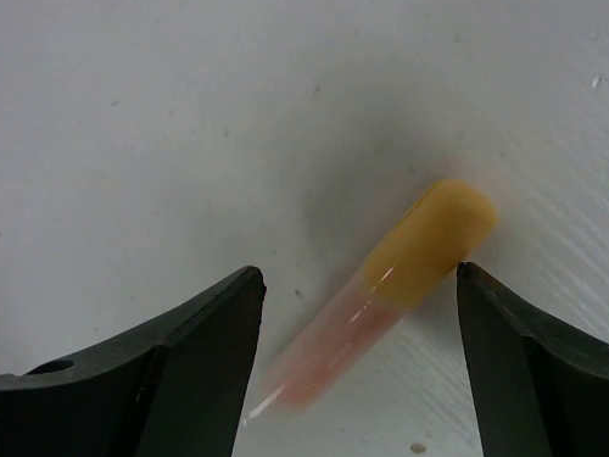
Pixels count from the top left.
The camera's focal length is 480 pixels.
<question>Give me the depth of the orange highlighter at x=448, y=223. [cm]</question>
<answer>About 15.0 centimeters</answer>
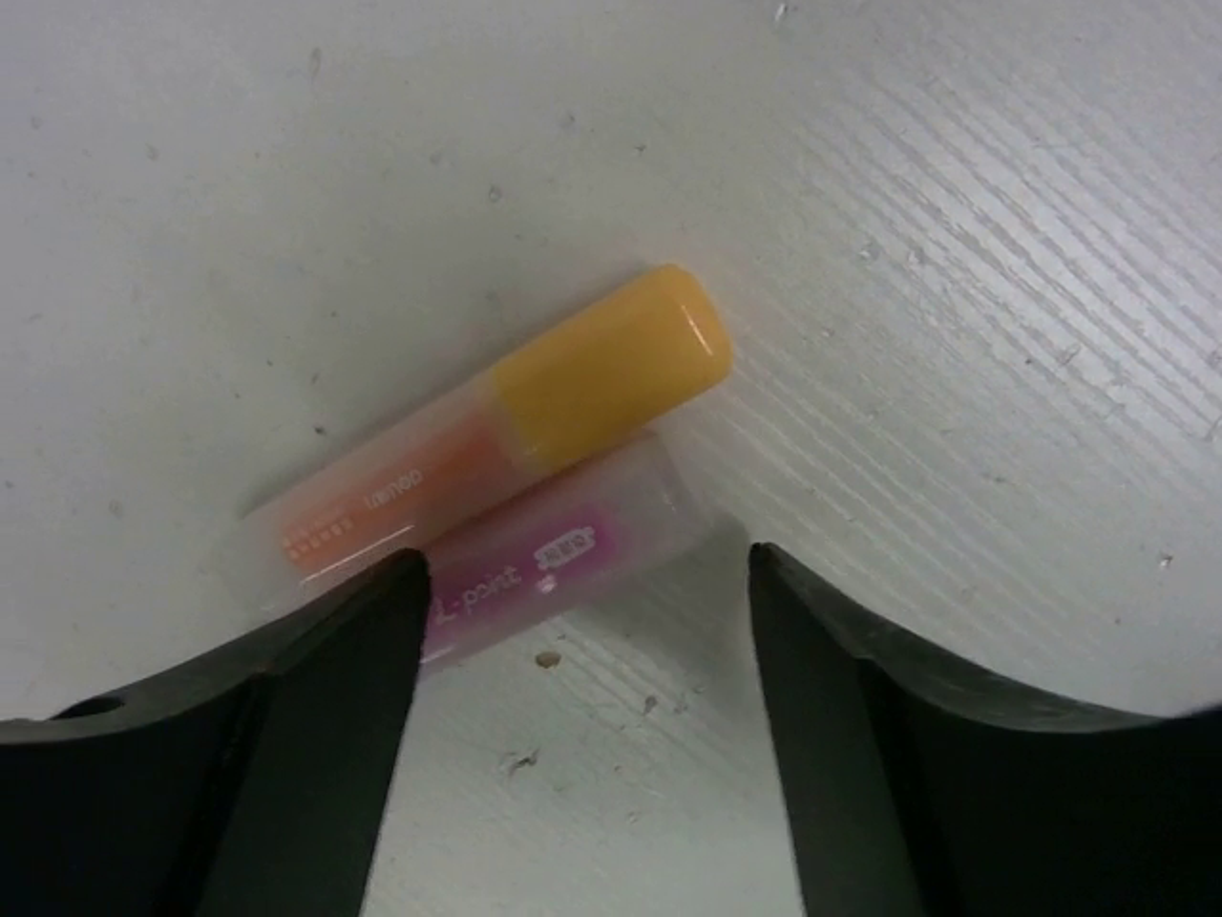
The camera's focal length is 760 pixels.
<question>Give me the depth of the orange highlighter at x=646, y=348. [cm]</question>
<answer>About 13.1 centimeters</answer>
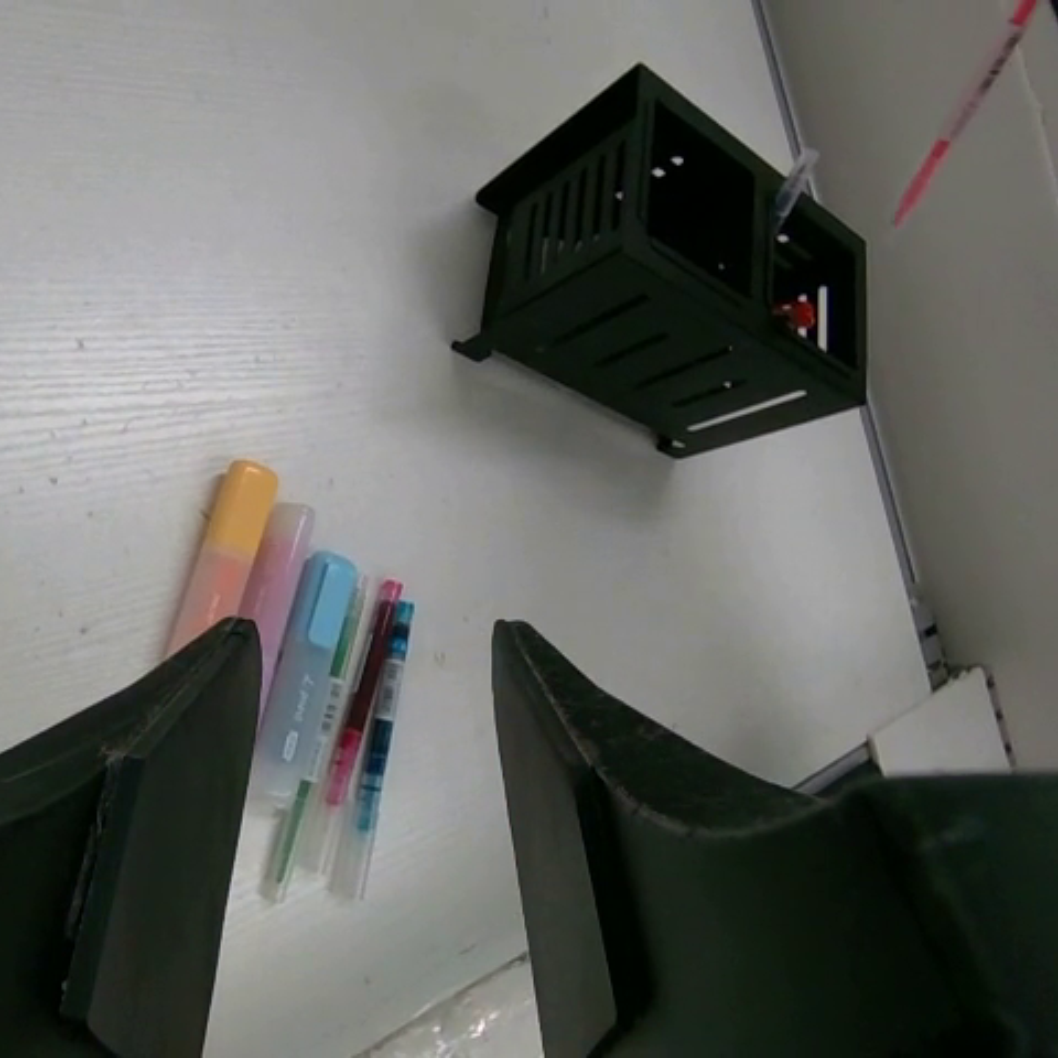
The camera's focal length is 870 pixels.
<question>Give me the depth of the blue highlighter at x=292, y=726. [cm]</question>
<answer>About 38.0 centimeters</answer>
